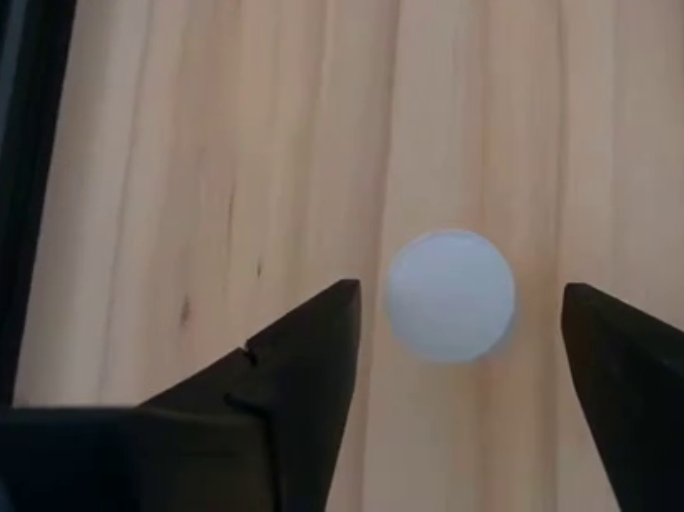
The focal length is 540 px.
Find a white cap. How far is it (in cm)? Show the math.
Pixel: (450, 285)
Opposite edges: (449, 230), (449, 361)
Size in the image = 361 − 230 = 131 px
True size ≈ 2.4 cm
Distance from the camera = focal length × true size ÷ size in the image = 540 × 2.4 ÷ 131 = 9.9 cm
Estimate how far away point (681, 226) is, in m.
0.15
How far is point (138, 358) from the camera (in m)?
0.18
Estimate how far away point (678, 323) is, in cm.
14.9
